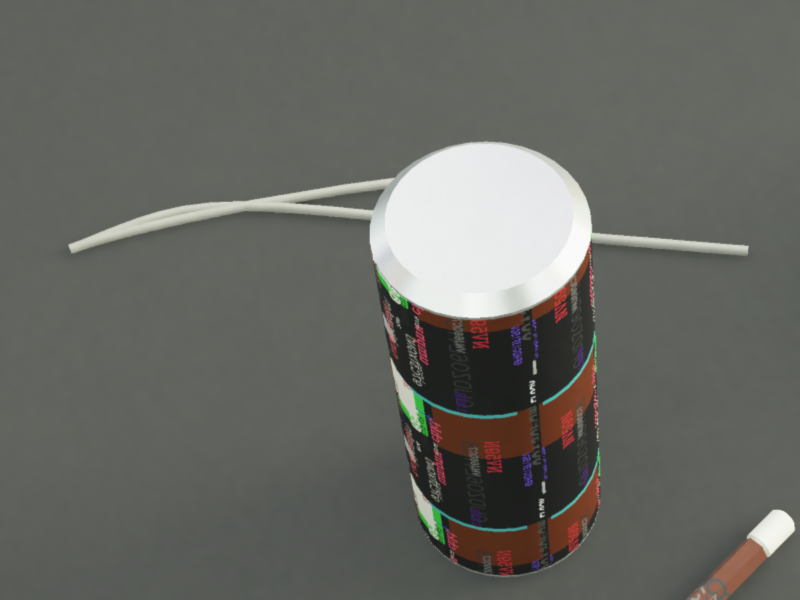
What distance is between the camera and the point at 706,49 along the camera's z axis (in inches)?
27.68

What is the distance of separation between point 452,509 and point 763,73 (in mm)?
211

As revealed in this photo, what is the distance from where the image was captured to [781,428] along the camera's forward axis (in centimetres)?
61.5

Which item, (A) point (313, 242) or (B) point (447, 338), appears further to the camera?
(A) point (313, 242)

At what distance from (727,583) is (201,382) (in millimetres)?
172

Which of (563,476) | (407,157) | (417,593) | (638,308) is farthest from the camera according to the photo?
(407,157)

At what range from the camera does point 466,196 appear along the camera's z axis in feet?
1.655

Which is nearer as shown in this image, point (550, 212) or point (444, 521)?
point (550, 212)

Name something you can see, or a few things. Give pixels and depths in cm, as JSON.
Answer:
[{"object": "can", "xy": [493, 352], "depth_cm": 50.0}]

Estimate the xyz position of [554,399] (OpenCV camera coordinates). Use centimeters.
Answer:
(3.8, 2.5, 52.5)

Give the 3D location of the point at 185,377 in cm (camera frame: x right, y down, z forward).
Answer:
(-6.6, 2.4, 64.5)

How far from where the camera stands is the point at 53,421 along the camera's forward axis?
2.100 ft

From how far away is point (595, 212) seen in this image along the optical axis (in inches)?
26.28

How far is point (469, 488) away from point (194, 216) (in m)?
0.169

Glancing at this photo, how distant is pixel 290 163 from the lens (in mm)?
691

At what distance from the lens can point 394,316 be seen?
50.7cm

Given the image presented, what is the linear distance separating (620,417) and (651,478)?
2.3cm

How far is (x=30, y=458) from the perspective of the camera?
633 millimetres
